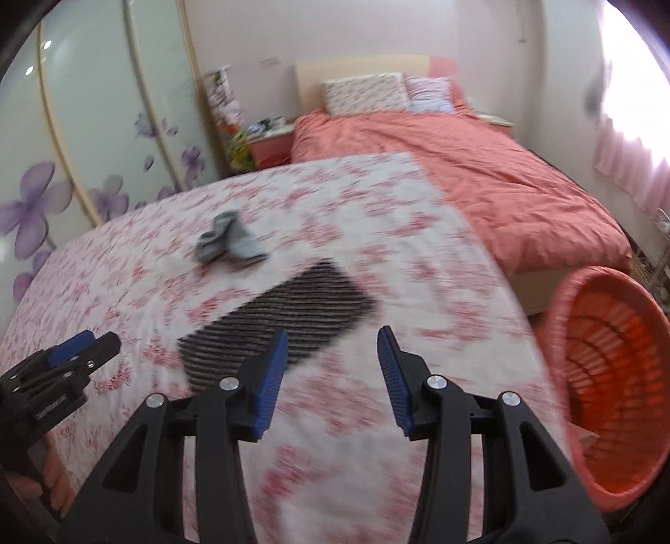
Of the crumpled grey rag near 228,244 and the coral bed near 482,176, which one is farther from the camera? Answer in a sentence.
Given the coral bed near 482,176 and the crumpled grey rag near 228,244, the farther one from the lens is the coral bed.
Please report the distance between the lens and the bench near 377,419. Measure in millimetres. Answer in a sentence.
The estimated depth of the bench near 377,419 from the camera is 137 mm.
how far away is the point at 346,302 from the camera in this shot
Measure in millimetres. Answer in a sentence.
The camera is separated from the point at 346,302 by 204 mm.
